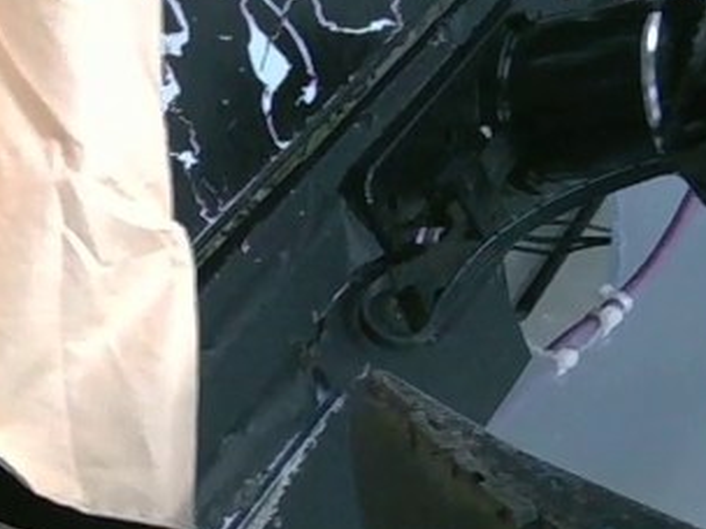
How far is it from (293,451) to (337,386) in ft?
0.09

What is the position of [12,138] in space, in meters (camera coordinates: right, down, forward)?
(-0.048, -0.018, 0.136)

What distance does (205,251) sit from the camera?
28.9 centimetres

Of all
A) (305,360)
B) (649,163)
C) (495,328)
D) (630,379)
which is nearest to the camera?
(305,360)

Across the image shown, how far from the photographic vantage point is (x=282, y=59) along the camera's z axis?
0.31 meters

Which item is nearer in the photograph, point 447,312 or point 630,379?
point 447,312

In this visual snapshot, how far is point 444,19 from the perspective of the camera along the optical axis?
0.38 metres

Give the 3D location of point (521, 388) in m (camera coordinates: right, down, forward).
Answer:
(0.062, 0.048, 0.414)

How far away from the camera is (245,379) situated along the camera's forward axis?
0.987 feet

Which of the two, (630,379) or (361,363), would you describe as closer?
(361,363)

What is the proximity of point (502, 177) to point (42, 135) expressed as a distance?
26.6 cm

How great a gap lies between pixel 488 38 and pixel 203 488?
0.20 meters

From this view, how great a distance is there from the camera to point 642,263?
48.8 centimetres

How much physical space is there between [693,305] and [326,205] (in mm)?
263

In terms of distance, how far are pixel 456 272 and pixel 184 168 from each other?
11.9 cm

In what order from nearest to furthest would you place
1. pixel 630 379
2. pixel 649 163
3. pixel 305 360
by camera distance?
pixel 305 360
pixel 649 163
pixel 630 379

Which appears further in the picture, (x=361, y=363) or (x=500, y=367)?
(x=500, y=367)

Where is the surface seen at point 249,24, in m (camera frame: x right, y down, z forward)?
(-0.031, -0.072, 0.303)

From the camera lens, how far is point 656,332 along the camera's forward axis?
501mm

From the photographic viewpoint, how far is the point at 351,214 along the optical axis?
0.34m

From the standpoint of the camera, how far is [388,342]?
342 mm

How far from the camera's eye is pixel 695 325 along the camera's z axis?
531mm

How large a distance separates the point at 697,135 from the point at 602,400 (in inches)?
6.35
